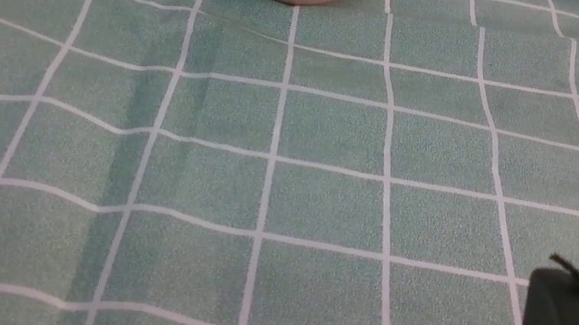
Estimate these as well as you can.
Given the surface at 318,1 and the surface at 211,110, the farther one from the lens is the surface at 318,1.
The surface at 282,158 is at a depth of 268 millimeters.
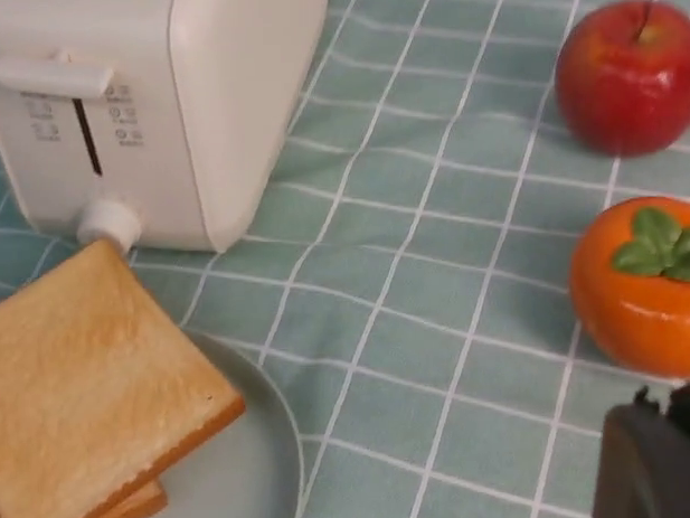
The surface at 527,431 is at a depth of 466 millimeters.
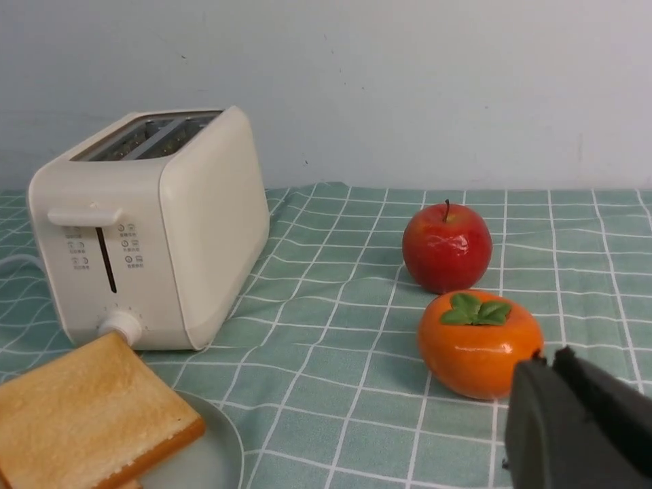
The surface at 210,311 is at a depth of 504 millimeters.
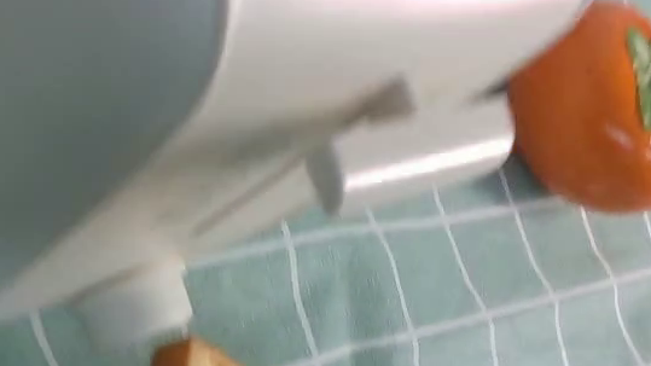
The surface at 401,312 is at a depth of 418 millimeters.
